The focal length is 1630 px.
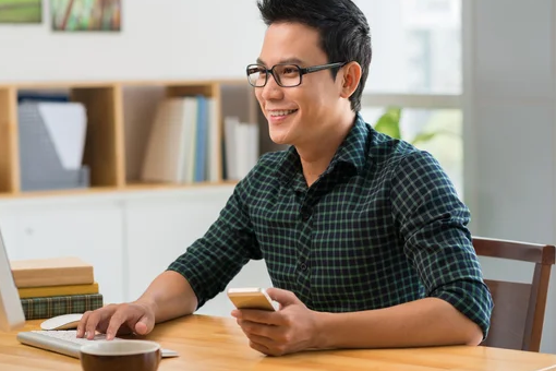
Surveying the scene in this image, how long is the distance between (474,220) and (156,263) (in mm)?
1331

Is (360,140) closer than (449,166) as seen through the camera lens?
Yes

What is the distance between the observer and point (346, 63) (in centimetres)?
320

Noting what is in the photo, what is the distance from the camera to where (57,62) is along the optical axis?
589cm

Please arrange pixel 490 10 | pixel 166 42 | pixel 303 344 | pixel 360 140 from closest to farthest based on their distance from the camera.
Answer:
pixel 303 344 < pixel 360 140 < pixel 490 10 < pixel 166 42

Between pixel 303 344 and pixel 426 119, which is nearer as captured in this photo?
pixel 303 344

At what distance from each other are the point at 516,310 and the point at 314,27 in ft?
2.17

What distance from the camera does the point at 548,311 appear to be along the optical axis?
496cm

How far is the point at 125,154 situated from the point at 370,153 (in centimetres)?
347

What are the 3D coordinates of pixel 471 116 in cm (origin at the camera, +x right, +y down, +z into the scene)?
(64, -23, 537)

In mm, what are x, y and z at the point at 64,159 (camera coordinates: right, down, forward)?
(-778, -94, 5958)

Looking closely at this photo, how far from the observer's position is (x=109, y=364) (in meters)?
2.20

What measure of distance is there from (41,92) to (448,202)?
137 inches

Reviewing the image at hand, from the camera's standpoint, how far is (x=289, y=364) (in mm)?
2470

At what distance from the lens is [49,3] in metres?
5.86

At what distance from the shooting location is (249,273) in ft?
20.8

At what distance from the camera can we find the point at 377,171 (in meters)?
3.09

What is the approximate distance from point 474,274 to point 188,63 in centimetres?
364

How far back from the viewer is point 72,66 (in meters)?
5.94

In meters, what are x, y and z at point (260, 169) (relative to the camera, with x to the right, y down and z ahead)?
(-0.04, -0.03, 3.42)

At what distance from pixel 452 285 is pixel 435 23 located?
11.3ft

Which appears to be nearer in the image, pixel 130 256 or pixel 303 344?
pixel 303 344

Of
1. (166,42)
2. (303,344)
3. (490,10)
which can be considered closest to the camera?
(303,344)
